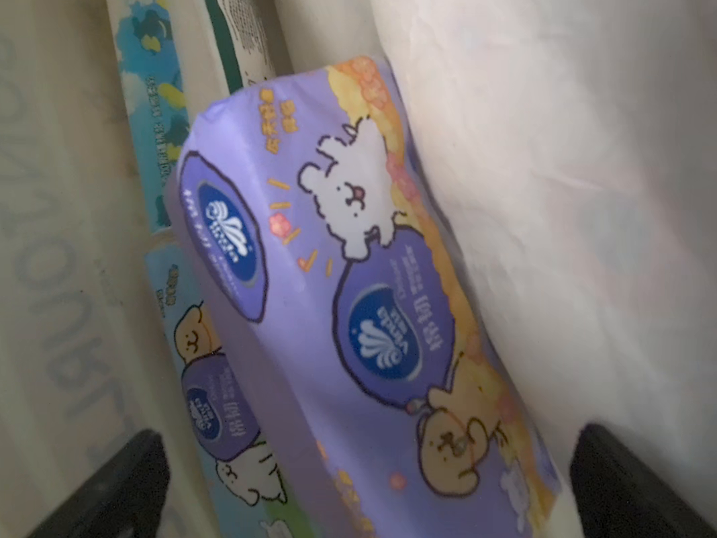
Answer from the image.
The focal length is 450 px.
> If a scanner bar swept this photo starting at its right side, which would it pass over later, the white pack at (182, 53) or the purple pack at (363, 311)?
The white pack.
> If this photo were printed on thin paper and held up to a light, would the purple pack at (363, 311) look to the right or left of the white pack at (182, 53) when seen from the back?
Left.
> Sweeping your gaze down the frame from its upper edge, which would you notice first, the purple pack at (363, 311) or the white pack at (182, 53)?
The white pack.
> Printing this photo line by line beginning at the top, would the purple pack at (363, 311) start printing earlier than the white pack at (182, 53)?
No.
